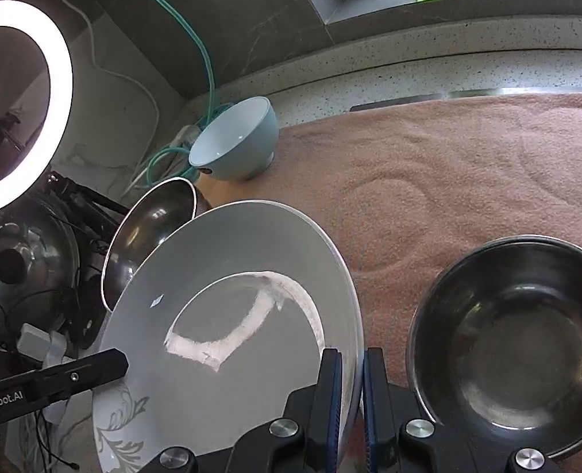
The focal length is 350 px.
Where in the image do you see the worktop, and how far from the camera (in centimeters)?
(550, 57), 31.4 centimeters

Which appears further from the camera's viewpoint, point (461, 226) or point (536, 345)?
point (461, 226)

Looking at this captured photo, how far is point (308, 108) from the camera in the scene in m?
0.497

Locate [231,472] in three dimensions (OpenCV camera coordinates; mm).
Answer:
(-14, 46, 59)

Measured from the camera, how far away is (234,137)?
0.417m

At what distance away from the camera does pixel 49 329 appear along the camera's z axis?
55.2cm

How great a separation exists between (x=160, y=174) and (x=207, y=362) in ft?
1.399

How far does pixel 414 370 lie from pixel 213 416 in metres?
0.103

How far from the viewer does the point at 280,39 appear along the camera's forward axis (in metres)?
0.500

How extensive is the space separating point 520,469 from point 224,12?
2.008 feet

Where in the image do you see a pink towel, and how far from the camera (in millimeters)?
[550, 189], 201 millimeters

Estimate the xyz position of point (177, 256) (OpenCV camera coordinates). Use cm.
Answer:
(-7.2, 1.1, 21.6)

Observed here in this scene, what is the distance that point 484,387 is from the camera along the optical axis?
157 mm

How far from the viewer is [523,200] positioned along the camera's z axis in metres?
0.209

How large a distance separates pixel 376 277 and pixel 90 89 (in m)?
0.582

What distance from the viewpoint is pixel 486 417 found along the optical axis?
0.145 m

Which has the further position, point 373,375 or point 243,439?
point 373,375

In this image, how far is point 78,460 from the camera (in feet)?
1.249

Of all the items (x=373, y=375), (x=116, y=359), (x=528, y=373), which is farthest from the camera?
(x=116, y=359)
